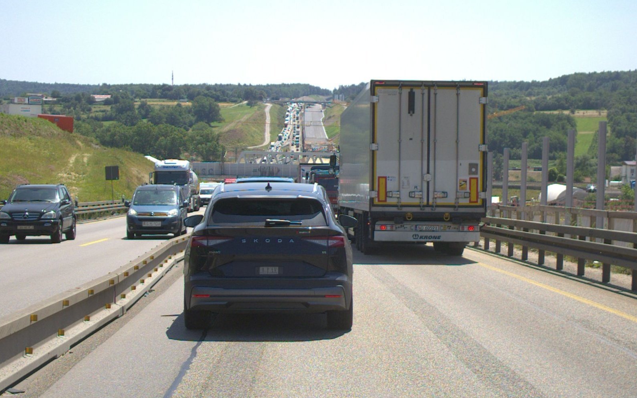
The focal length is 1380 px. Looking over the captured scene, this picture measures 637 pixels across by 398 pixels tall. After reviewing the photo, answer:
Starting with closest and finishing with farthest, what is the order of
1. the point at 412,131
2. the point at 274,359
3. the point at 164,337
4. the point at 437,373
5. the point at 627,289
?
the point at 437,373 < the point at 274,359 < the point at 164,337 < the point at 627,289 < the point at 412,131

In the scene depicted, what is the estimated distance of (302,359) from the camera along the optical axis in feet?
41.1

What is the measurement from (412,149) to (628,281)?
7324mm

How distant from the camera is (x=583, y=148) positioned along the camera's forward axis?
164 ft

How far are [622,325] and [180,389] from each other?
705 centimetres

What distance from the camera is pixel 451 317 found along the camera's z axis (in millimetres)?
16824

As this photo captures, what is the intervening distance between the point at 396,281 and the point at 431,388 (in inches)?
492

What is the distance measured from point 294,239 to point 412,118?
1667 cm

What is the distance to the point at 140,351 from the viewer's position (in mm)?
13030

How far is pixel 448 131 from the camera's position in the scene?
98.9 ft

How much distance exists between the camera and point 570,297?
66.1 feet

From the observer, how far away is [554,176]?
2156 inches

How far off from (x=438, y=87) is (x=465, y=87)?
0.68 metres

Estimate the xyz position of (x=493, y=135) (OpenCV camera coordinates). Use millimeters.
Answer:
(3795, -1354, 29888)

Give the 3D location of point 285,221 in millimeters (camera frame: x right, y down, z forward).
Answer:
(-336, 225, 13839)

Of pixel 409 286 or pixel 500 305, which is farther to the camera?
pixel 409 286

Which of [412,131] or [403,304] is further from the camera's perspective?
[412,131]

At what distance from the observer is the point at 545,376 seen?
11715mm

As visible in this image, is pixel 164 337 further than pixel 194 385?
Yes

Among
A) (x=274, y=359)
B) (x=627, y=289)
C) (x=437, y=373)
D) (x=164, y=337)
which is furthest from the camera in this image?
(x=627, y=289)

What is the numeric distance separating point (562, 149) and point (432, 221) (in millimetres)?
20729

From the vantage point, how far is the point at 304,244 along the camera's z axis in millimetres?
13765

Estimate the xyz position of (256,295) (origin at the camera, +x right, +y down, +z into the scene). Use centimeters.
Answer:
(-62, 95, 1365)
